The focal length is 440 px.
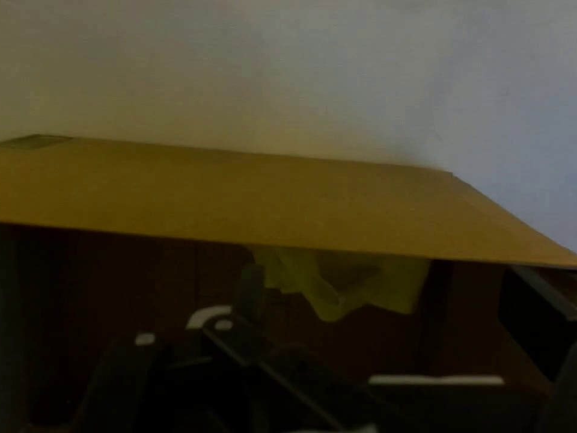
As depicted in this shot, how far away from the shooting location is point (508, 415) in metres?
0.09

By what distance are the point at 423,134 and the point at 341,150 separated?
0.293ft

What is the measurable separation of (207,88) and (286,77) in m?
0.09

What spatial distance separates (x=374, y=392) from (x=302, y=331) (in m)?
0.40

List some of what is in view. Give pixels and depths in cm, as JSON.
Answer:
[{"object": "wall", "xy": [251, 80], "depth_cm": 46.7}]

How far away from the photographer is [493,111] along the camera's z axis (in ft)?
1.51

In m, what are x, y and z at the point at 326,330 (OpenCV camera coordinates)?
(0.042, 0.125, 0.481)

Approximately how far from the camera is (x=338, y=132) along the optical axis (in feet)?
1.57

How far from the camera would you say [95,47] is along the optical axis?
46.6cm

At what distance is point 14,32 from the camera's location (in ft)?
1.53

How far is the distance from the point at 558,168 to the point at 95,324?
0.54 m

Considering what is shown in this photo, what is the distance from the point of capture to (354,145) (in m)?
0.48

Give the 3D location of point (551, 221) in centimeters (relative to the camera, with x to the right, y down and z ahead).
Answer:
(29.9, 0.6, 49.2)

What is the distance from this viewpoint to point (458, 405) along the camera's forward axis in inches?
3.46

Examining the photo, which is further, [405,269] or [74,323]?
[74,323]

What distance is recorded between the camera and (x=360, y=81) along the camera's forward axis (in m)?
0.46
